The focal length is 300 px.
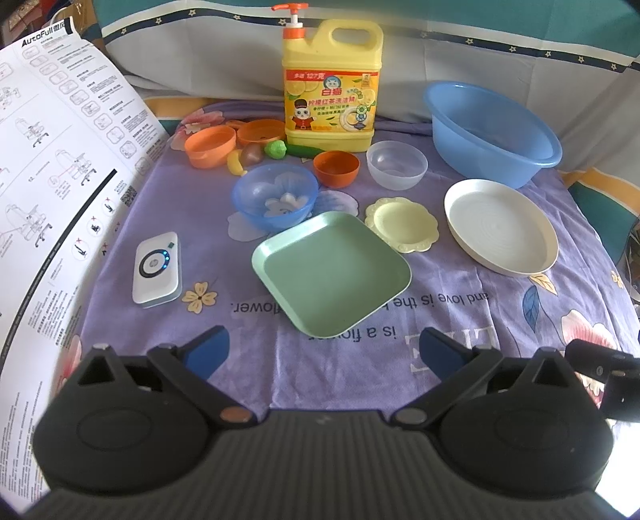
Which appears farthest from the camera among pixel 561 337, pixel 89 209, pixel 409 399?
pixel 89 209

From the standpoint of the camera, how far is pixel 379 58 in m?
0.362

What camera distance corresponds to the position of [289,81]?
388mm

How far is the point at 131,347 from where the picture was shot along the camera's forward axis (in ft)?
0.858

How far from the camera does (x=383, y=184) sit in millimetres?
408

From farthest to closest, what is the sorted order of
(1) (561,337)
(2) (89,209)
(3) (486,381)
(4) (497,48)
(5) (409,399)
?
(4) (497,48) → (2) (89,209) → (1) (561,337) → (5) (409,399) → (3) (486,381)

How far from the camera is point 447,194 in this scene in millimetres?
389

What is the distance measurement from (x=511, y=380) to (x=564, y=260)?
1.313 ft

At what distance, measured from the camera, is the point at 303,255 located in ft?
1.114

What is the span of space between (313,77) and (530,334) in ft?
1.457

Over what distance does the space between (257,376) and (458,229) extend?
307mm

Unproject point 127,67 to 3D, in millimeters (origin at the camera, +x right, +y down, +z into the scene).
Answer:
(-434, -423, 453)

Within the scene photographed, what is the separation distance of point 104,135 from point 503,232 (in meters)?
0.693

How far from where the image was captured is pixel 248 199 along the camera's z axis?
0.373 metres

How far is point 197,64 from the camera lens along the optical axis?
0.456m

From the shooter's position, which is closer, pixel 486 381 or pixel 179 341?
pixel 486 381

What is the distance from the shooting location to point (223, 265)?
0.331m

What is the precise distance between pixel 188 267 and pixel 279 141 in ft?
0.830

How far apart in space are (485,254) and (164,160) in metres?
0.539

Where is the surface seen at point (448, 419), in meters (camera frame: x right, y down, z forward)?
(0.029, 0.037, 0.056)

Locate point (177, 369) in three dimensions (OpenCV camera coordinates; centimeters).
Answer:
(-4.4, 3.4, 7.7)

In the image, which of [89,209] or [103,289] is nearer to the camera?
[103,289]

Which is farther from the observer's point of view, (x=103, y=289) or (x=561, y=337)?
(x=103, y=289)
